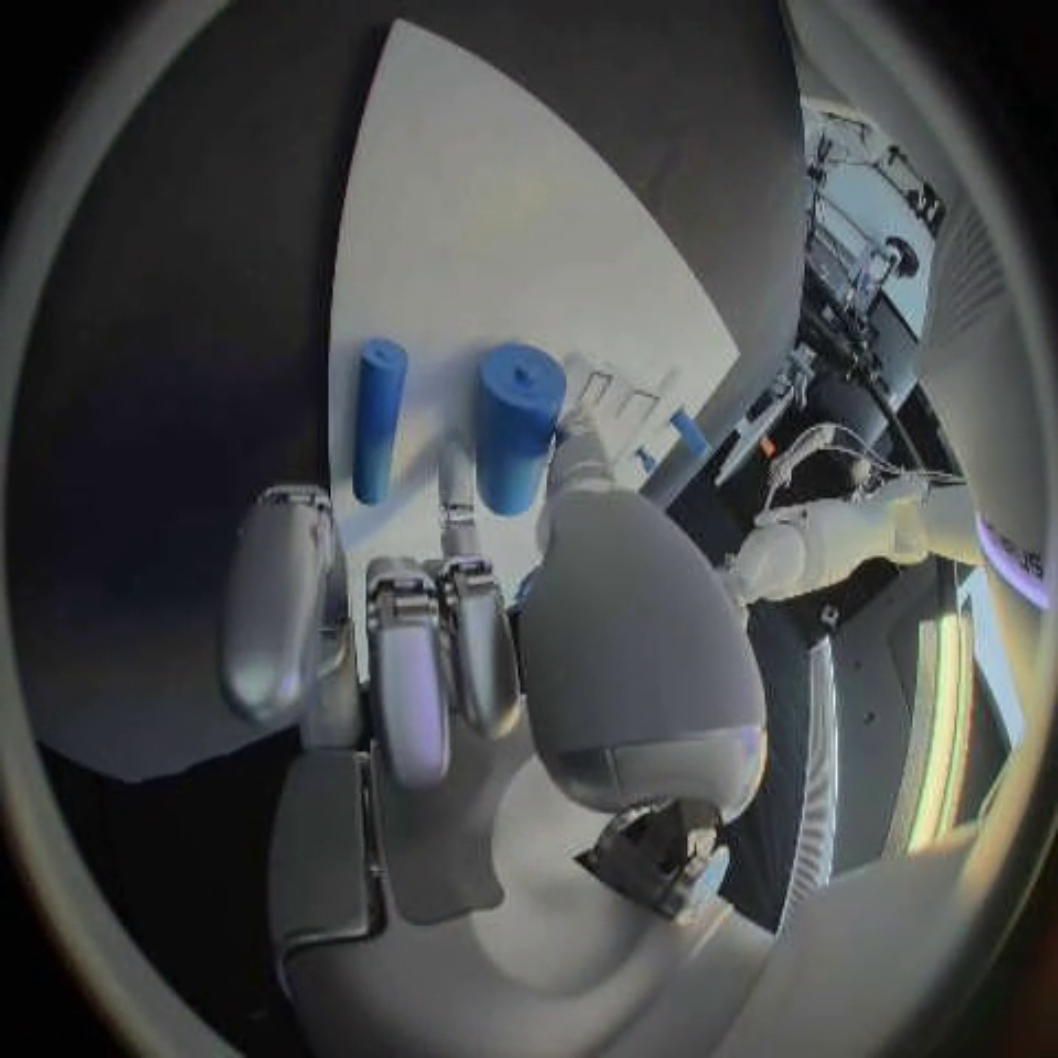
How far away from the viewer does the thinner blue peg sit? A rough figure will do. 82 millimetres.
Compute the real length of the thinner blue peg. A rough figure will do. 47 millimetres.
